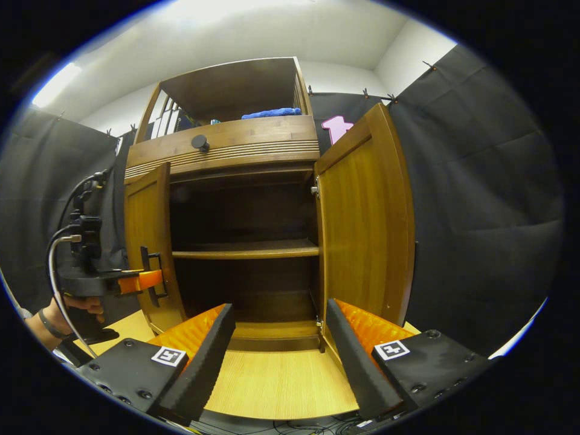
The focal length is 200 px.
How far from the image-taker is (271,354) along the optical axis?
47.6 cm

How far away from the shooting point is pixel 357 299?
0.27 metres

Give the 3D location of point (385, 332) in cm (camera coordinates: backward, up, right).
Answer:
(-8.3, -7.5, 5.8)

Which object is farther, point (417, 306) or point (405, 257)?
point (417, 306)

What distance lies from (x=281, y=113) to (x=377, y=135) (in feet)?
1.32

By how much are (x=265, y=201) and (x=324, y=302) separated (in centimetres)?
53.8

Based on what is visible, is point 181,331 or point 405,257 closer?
point 181,331

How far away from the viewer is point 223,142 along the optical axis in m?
0.43

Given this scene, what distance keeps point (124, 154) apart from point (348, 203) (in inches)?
60.83

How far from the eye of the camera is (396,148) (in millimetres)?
161

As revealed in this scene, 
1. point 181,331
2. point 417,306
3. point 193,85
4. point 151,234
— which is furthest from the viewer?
point 417,306

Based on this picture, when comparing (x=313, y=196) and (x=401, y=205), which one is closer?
(x=401, y=205)

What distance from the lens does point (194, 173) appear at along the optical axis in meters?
0.43

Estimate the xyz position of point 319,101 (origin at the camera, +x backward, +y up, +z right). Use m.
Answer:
(-1.095, 0.903, 0.224)

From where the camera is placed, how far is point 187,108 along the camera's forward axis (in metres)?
0.71

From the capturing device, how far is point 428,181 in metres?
0.89

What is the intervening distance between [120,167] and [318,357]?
1657 millimetres

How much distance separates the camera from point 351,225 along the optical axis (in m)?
0.30

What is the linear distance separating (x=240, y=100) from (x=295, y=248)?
81.2 cm

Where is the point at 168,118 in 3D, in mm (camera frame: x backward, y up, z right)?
(-514, 420, -433)

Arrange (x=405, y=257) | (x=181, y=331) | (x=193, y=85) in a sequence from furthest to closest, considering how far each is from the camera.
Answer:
(x=193, y=85) → (x=405, y=257) → (x=181, y=331)

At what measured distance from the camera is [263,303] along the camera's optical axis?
746 mm

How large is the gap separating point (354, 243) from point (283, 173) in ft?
0.95
